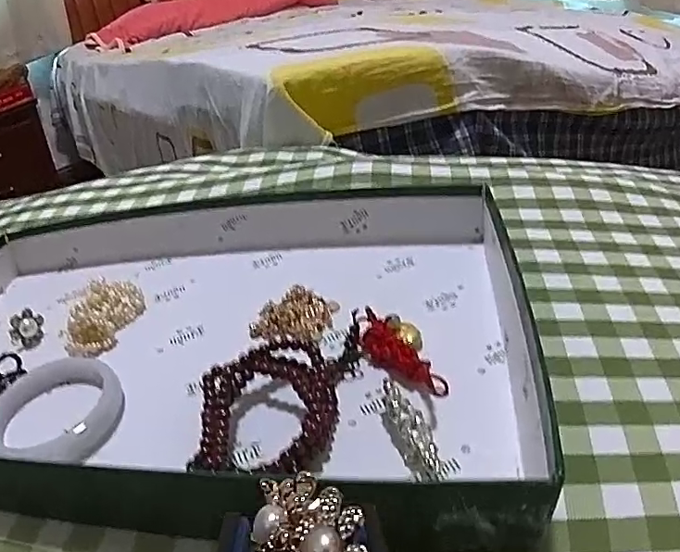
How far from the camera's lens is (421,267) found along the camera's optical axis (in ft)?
1.011

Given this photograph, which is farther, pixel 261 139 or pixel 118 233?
pixel 261 139

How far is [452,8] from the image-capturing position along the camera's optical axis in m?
1.406

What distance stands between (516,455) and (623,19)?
150.3 cm

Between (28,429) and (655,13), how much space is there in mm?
1833

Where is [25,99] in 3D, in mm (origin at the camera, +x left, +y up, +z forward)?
(1177, 742, 1888)

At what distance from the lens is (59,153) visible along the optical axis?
2211 millimetres

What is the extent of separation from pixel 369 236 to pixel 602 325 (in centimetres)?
14.4

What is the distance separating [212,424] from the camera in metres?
0.201

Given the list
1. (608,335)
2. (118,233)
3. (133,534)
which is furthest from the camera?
(118,233)

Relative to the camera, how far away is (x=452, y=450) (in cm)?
19.4

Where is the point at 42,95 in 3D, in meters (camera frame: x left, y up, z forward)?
(1.249, 0.842, 2.142)

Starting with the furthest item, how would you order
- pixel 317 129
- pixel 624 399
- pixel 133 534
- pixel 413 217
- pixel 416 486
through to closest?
1. pixel 317 129
2. pixel 413 217
3. pixel 624 399
4. pixel 133 534
5. pixel 416 486

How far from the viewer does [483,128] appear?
681 mm

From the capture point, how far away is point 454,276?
0.296m

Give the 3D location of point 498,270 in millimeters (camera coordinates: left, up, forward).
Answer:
(-77, 4, 271)

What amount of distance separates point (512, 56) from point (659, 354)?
0.583 meters

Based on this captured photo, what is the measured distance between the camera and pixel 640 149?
35.49 inches

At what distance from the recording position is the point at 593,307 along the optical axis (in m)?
0.266

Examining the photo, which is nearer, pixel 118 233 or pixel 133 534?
pixel 133 534

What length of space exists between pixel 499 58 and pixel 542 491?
67.0cm

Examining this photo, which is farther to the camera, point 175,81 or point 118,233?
point 175,81

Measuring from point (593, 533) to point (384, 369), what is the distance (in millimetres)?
110
